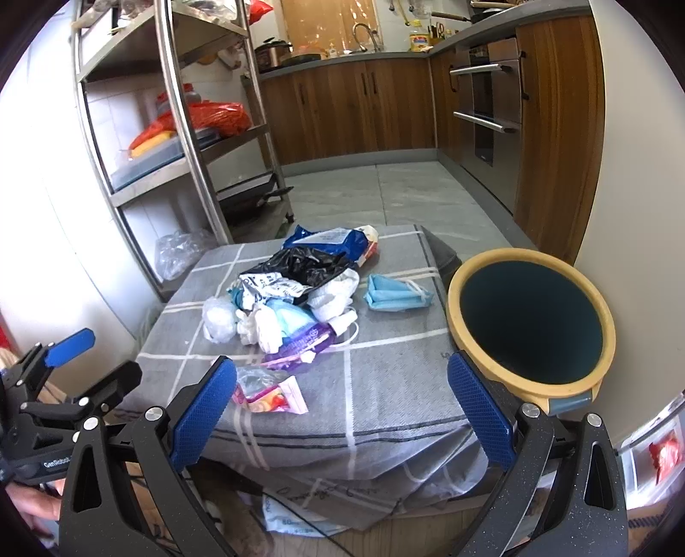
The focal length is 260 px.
Pixel (399, 169) is at a depth of 153 cm.
From the viewpoint of this photo, pixel (266, 255) is 53 cm away.
Of pixel (385, 71) and pixel (183, 173), the shallower in depth is pixel (183, 173).
Looking at pixel (293, 506) and pixel (235, 158), what sits nearer the lens is pixel (293, 506).
From pixel (385, 71) to pixel (235, 158) it is 106 cm.
The range from the camera to pixel (147, 342) is 37 cm.
